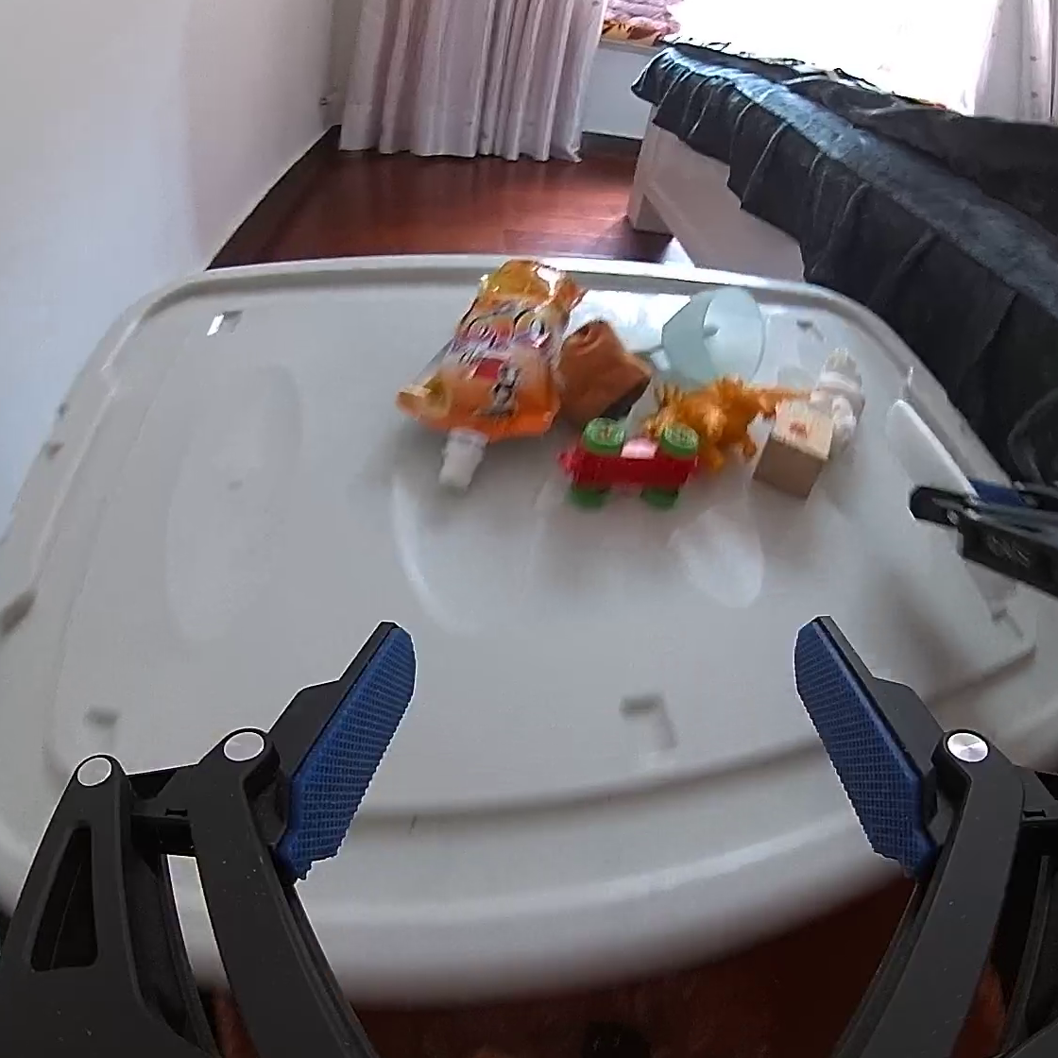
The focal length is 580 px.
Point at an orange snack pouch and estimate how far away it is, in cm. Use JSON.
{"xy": [490, 385], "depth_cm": 29.2}
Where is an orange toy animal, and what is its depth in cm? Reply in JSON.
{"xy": [722, 411], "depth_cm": 31.3}
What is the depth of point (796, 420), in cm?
31.2
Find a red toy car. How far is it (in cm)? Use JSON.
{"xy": [605, 458], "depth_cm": 26.9}
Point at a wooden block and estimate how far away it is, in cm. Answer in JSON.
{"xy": [800, 441], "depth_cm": 30.0}
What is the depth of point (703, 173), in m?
1.00
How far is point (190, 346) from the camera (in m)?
0.31
